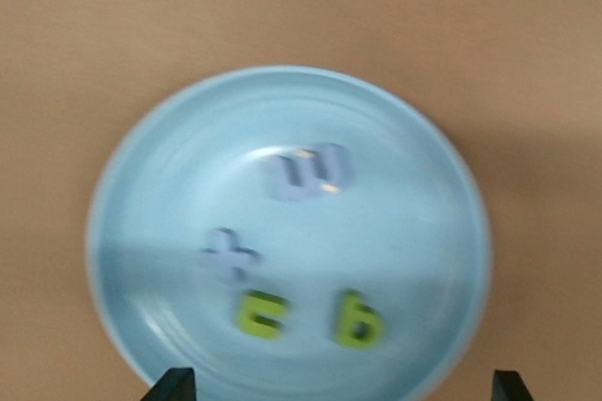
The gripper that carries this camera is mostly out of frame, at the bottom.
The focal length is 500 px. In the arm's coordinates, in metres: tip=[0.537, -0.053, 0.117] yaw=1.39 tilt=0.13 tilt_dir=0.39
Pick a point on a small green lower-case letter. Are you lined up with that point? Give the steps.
Small green lower-case letter: at (361, 326)
Spot straight below the gripper: (341, 277)
Offset right in the image ~ 0.011 m
Offset up in the image ~ -0.029 m
Image right, in the arm's axes = (cos(yaw), sin(yaw)) = (cos(1.39), sin(1.39)) = (0.180, 0.984)
Image up, in the arm's axes = (-sin(yaw), cos(yaw)) = (-0.984, 0.180)
Move = offset right * image right + offset up * image up = 0.011 * (0.180, 0.984) + (-0.029) * (-0.984, 0.180) = (0.031, 0.006) m
New position = tip + move = (0.537, -0.053) + (0.031, 0.006) = (0.568, -0.047) m
Length of the move = sqrt(0.031**2 + 0.006**2) = 0.032 m
Lined up (within 0.02 m)? 0.032 >= 0.02, so no
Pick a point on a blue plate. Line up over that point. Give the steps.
Blue plate: at (288, 244)
Spot straight below the gripper: (341, 277)
Offset right in the image ~ -0.027 m
Offset up in the image ~ 0.019 m
Image right, in the arm's axes = (cos(yaw), sin(yaw)) = (cos(1.39), sin(1.39)) = (0.180, 0.984)
Image up, in the arm's axes = (-sin(yaw), cos(yaw)) = (-0.984, 0.180)
Move = offset right * image right + offset up * image up = -0.027 * (0.180, 0.984) + 0.019 * (-0.984, 0.180) = (-0.024, -0.023) m
New position = tip + move = (0.537, -0.053) + (-0.024, -0.023) = (0.513, -0.076) m
Length of the move = sqrt((-0.024)**2 + (-0.023)**2) = 0.033 m
Lined up before the move (within 0.02 m)? 0.033 >= 0.02, so no
